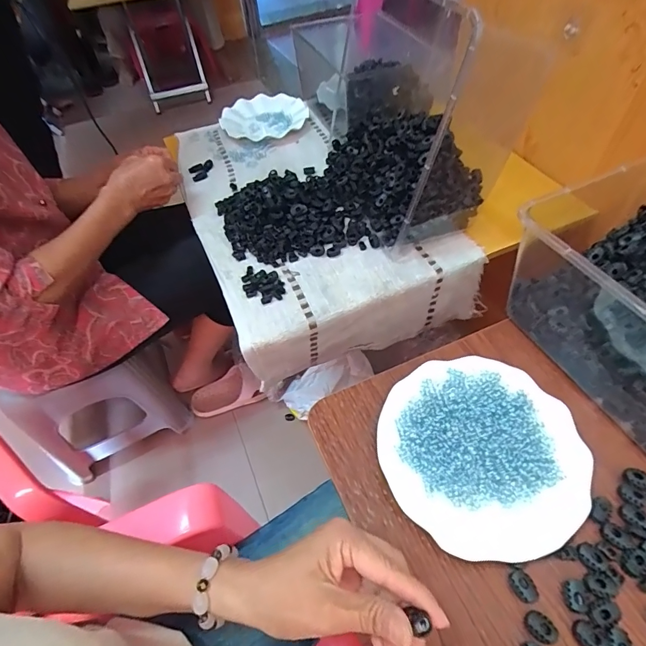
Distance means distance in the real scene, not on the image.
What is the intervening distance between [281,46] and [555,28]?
1.962 metres

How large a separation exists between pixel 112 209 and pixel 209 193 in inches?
6.98

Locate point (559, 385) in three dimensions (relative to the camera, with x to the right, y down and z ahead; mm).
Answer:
(260, 68, 437)

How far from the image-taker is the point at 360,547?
272 mm

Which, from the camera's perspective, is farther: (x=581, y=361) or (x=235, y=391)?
(x=235, y=391)

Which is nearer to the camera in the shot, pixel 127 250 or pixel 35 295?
pixel 35 295

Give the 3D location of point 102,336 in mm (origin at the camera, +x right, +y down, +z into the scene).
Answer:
(-354, 22, 639)

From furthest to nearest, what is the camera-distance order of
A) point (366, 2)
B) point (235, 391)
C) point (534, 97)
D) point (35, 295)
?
point (366, 2), point (235, 391), point (534, 97), point (35, 295)

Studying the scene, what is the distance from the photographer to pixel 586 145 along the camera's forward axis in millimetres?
609

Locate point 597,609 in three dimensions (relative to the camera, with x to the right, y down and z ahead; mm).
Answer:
(211, 220, 306)

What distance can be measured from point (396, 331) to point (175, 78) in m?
1.670

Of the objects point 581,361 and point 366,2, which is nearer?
point 581,361

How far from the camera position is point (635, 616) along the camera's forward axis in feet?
0.996

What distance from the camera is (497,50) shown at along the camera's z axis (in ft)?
2.158

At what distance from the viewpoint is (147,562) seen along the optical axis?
0.301 metres

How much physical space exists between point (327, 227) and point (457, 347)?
27.7cm

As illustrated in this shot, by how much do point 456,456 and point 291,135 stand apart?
674mm

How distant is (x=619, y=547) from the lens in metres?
0.330

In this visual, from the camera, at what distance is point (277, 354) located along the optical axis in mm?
554

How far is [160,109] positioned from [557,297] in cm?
188.1

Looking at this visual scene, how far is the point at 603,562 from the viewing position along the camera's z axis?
0.322 meters

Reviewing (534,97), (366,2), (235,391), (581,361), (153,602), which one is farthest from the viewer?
(366,2)

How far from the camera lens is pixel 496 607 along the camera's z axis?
1.042 ft
